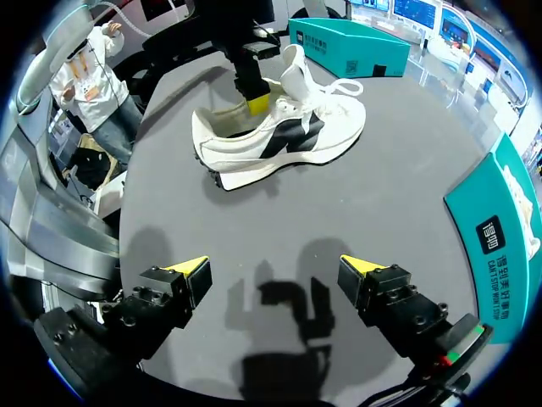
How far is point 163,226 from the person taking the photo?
0.856 ft

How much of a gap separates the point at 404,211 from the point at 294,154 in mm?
195

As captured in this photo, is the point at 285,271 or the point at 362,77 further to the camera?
the point at 362,77

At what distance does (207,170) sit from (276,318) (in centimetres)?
26.0

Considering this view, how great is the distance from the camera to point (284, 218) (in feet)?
0.806

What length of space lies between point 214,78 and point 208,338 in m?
0.676

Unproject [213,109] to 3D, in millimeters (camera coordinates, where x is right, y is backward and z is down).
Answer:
(-151, -390, -210)

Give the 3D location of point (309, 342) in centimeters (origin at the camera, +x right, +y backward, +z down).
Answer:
(4.3, -16.4, 18.3)

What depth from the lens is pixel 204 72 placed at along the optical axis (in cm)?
53.8

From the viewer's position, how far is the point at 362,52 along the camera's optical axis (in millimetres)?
328

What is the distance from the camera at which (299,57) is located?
0.155 meters

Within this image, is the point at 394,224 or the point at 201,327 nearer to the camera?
the point at 201,327

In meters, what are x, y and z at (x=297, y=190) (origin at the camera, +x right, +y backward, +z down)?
(0.033, -0.263, -0.007)

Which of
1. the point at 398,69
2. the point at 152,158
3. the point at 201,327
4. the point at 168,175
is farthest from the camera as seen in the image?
the point at 398,69

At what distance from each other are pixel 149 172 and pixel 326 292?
403 mm

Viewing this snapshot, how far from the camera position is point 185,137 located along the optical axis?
356 mm

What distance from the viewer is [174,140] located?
35.9cm

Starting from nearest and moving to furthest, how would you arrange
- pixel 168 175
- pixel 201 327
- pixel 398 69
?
1. pixel 201 327
2. pixel 168 175
3. pixel 398 69

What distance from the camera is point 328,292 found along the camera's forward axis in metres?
0.192

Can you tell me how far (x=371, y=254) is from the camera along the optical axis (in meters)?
0.206

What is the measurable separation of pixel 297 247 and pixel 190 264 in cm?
15.9

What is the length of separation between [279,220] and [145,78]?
2566mm

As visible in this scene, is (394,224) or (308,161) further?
(308,161)
